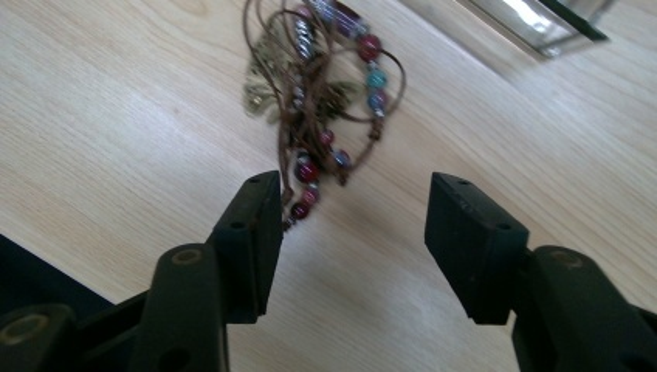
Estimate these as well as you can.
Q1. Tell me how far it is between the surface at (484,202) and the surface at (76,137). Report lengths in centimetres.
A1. About 16.2 cm.

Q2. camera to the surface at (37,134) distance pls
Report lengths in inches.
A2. About 5.7 in.

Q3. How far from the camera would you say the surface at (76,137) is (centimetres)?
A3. About 14.5 cm.

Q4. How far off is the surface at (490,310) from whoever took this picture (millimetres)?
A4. About 76 mm.

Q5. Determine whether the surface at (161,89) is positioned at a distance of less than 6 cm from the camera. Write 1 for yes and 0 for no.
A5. 0

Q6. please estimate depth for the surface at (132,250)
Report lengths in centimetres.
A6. About 15.2 cm.

